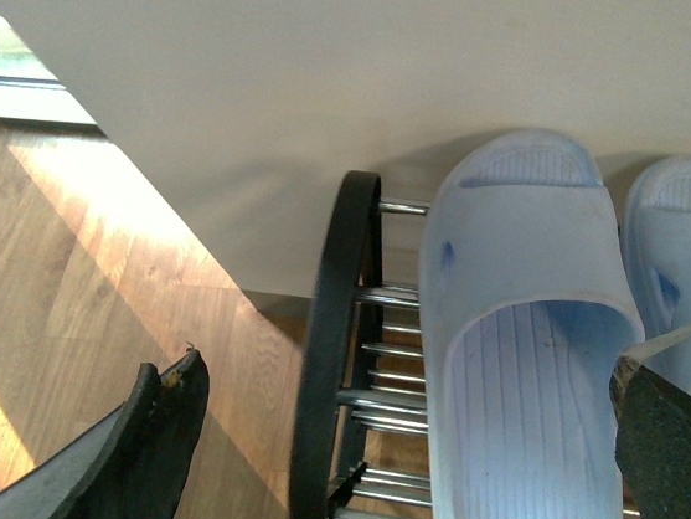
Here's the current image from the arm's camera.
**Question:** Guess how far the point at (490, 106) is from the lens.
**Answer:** Estimated at 10.2in.

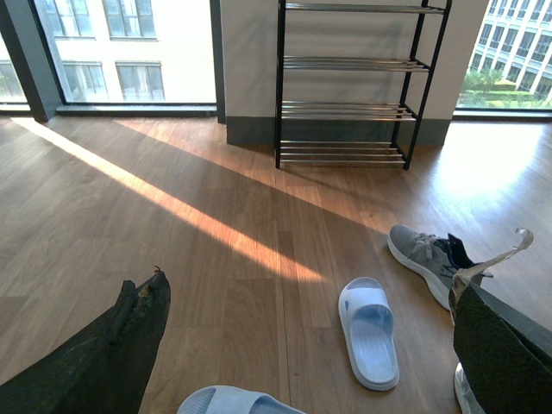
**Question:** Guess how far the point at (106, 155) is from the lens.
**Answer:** Estimated at 50.9in.

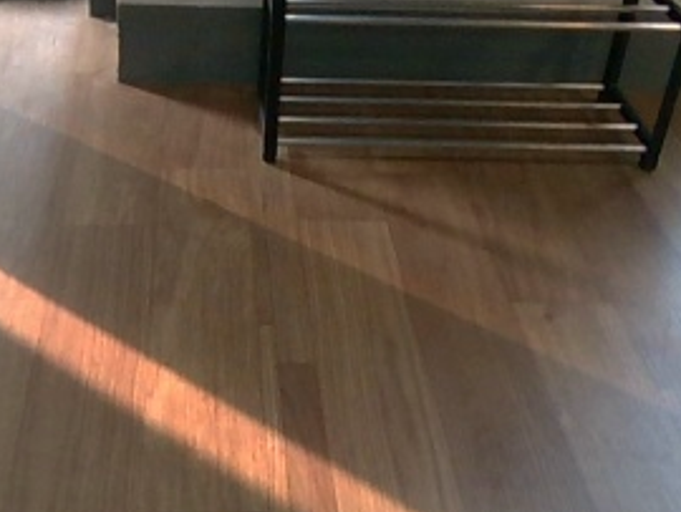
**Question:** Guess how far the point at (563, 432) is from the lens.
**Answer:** Estimated at 32.9in.

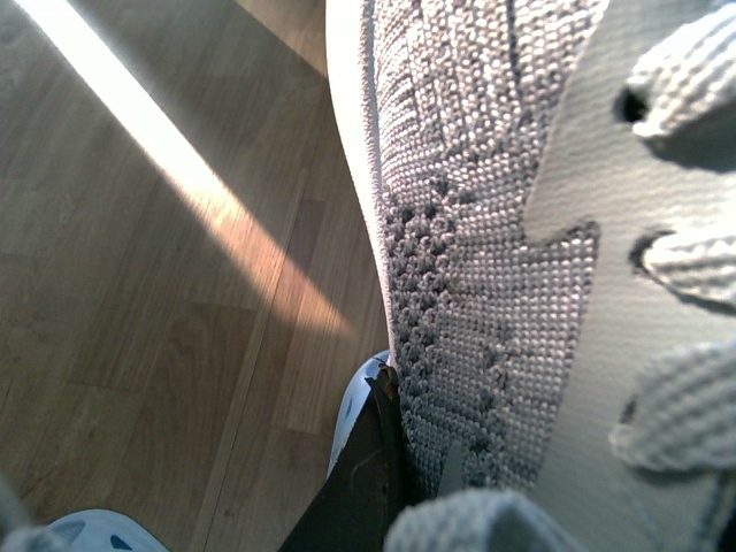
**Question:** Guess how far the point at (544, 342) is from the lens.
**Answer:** Estimated at 2.5in.

